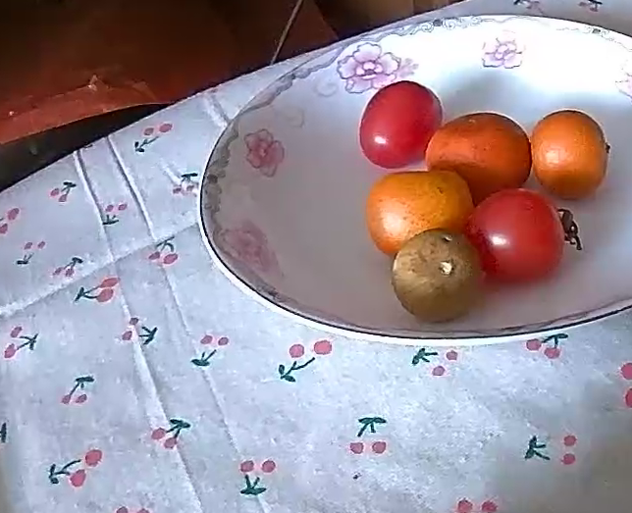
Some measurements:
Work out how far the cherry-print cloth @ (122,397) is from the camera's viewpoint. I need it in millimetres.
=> 232
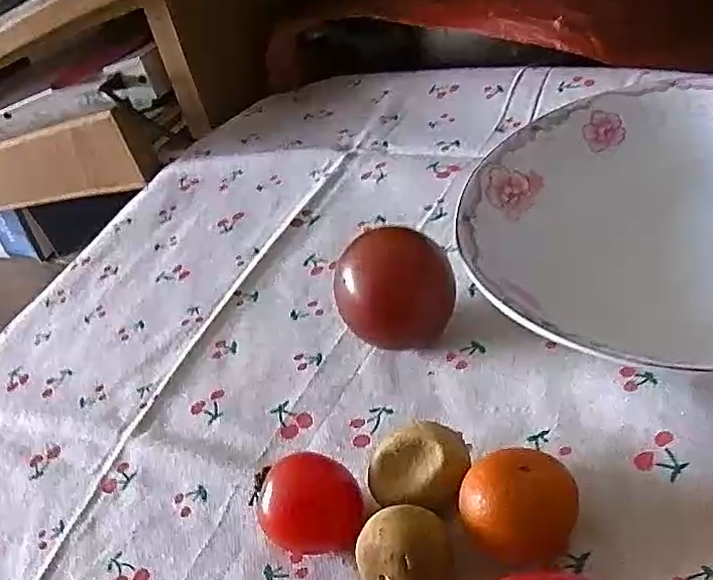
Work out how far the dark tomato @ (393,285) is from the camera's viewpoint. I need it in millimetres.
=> 245
